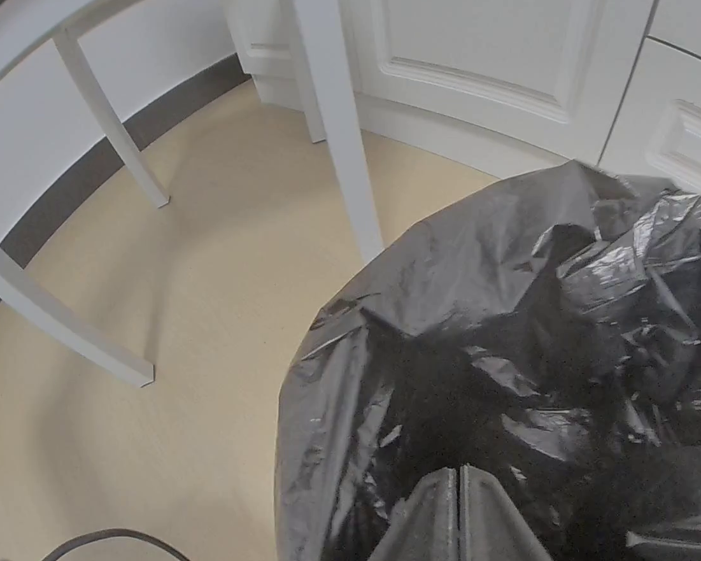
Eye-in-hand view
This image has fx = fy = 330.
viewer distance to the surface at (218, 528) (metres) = 0.290
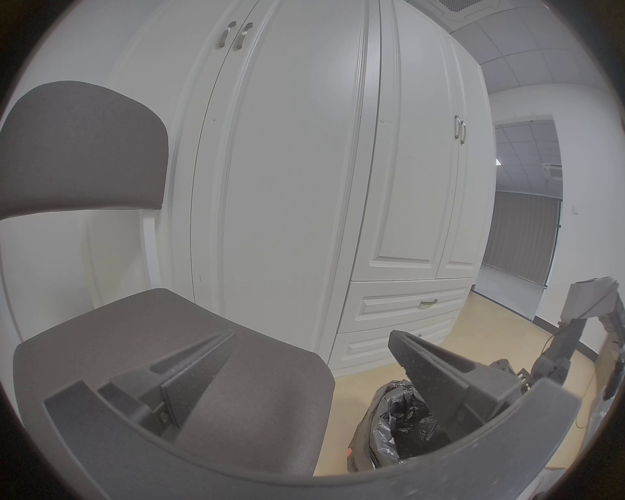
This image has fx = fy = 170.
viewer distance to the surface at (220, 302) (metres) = 0.376
